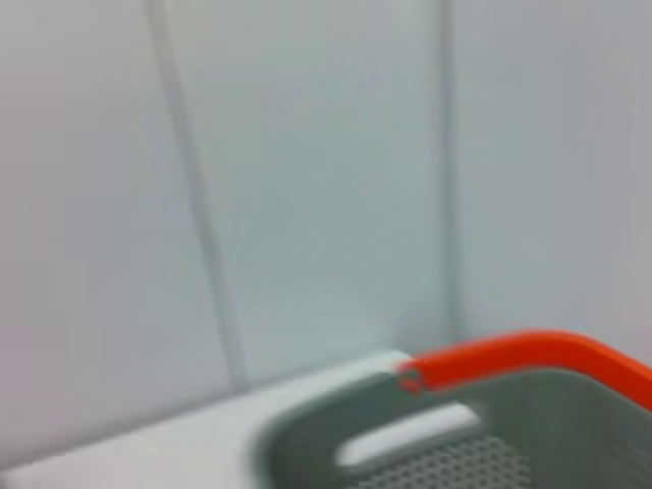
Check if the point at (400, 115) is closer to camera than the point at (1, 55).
No.
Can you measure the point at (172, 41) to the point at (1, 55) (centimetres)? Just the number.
14.5
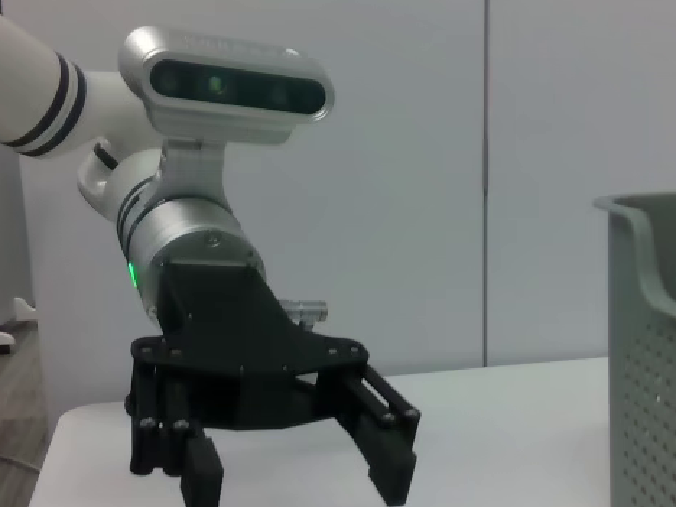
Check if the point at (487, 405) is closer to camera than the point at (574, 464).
No.
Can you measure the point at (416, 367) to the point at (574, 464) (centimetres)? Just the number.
24.2
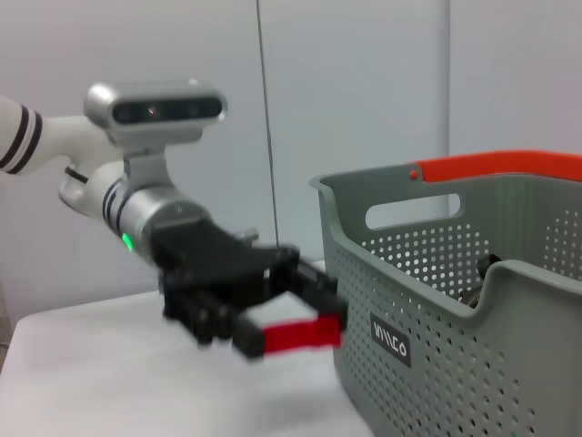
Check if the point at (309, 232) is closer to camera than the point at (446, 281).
No.
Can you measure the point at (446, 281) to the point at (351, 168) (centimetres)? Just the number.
34.4
